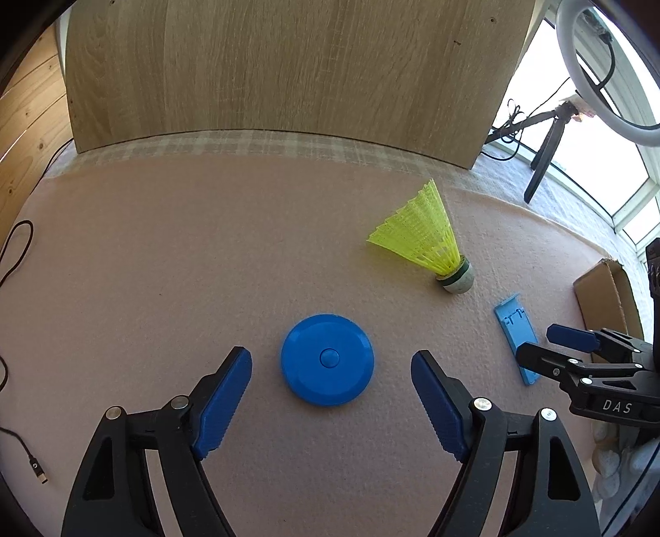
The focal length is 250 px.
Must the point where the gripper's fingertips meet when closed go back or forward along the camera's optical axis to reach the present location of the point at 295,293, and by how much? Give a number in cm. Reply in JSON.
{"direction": "forward", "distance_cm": 2.6}

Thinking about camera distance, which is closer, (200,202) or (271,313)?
(271,313)

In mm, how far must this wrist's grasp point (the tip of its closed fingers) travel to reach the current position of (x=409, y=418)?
67

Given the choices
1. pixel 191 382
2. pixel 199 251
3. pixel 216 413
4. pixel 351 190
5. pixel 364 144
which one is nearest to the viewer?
pixel 216 413

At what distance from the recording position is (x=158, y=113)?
18.8 cm

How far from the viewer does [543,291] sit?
20.4 centimetres

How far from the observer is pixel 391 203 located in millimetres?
210

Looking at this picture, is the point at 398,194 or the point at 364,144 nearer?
the point at 398,194

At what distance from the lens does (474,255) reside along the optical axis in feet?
0.661

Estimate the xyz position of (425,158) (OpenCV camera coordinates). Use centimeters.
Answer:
(11.3, -14.8, 26.5)

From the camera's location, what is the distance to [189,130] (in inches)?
8.51

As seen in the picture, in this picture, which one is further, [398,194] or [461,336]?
[398,194]

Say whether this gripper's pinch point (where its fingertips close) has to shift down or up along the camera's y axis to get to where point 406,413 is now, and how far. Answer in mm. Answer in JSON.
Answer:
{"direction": "down", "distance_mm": 44}

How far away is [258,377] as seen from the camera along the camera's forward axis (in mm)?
129

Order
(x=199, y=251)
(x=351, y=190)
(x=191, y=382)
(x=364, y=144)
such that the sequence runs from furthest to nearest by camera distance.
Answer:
1. (x=364, y=144)
2. (x=351, y=190)
3. (x=199, y=251)
4. (x=191, y=382)

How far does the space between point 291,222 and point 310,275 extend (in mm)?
46

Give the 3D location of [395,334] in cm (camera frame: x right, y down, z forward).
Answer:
(4.1, 3.3, 15.5)

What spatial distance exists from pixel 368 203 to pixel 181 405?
192 mm

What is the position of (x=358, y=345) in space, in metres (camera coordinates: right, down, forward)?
(0.015, 0.034, 0.134)

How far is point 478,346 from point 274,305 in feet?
0.486

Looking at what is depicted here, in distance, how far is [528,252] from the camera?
22.7cm

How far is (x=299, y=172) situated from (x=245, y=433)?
7.95 inches

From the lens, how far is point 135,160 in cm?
18.8

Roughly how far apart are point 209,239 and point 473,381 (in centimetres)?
21.1

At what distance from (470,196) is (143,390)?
338 millimetres

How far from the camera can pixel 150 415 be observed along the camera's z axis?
0.201 ft

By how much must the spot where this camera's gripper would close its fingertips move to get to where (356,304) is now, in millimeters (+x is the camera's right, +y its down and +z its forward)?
(16, -20, 30)
